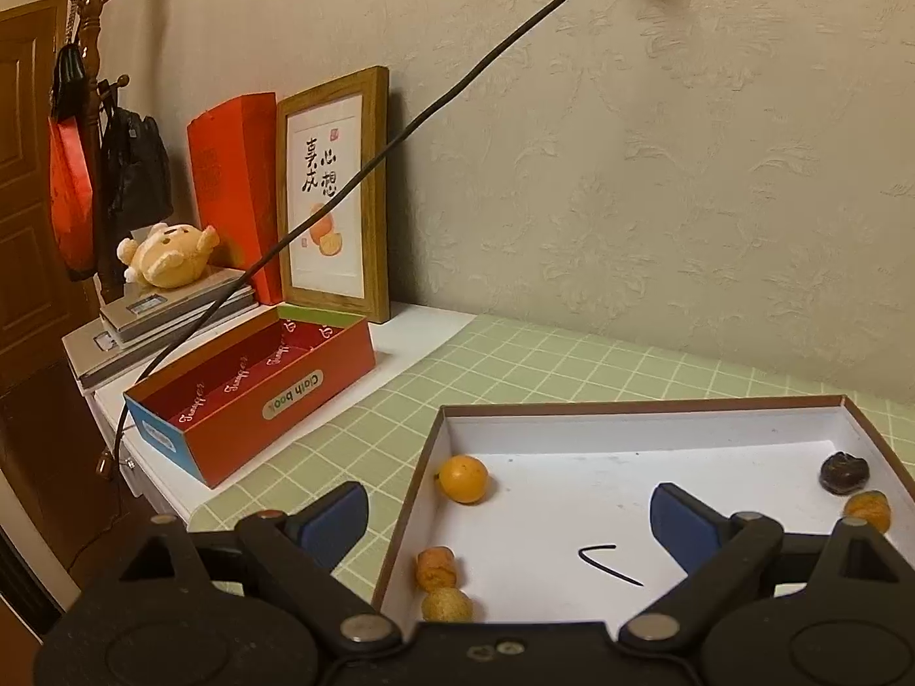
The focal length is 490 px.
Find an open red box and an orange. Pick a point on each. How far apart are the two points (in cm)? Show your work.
Open red box: at (262, 388), depth ≈ 39.1 cm
Orange: at (463, 479), depth ≈ 31.9 cm
Difference in the image plane ≈ 19.7 cm
Depth difference = 39.1 − 31.9 = 7.2 cm
Straight-line distance = √(difference in the image plane² + depth difference²) = √(19.7² + 7.2²) = 21.0 cm
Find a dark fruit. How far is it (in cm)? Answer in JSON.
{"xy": [844, 473], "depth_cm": 28.7}
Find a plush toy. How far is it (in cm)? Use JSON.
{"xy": [167, 250], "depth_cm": 66.6}
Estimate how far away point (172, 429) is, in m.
0.33
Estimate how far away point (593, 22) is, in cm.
40.8
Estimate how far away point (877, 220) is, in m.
0.35
